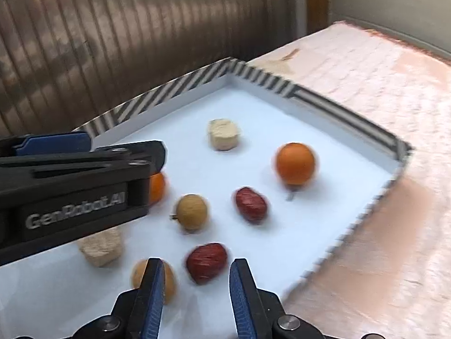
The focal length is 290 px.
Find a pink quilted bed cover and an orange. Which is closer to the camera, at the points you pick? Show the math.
Pink quilted bed cover: at (433, 273), depth ~ 14.1 cm
Orange: at (295, 159), depth ~ 19.1 cm
Depths: 14.1 < 19.1
Closer to the camera: pink quilted bed cover
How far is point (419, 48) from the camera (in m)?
0.40
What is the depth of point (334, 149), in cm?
23.0
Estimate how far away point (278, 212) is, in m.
0.20
